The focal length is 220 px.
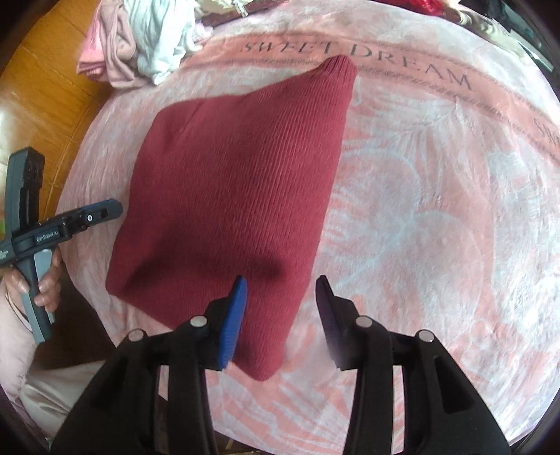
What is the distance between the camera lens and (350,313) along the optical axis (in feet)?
0.278

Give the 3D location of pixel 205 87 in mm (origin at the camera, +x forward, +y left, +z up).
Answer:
(302, 134, 251)

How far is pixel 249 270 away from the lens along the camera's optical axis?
0.153 metres

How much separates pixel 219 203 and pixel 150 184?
0.331 feet

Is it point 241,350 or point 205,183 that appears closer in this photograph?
point 241,350

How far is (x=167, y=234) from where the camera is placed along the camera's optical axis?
0.182m

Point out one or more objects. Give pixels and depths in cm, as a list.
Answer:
- pink-and-white floral blanket (438, 217): 16.4 cm

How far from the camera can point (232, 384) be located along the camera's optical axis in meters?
0.185

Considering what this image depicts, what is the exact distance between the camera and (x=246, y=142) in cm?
16.9

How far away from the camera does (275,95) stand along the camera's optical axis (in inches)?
7.21

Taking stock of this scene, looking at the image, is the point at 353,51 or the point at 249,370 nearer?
the point at 249,370

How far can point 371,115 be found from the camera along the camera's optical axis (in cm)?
20.6

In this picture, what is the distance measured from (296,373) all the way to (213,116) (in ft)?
0.906

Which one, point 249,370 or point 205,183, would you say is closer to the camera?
point 249,370

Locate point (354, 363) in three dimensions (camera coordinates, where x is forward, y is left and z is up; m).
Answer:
(0.066, -0.027, -0.050)

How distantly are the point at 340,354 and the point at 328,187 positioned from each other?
130 mm

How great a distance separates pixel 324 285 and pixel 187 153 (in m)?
0.178

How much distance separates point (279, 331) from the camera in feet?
0.496
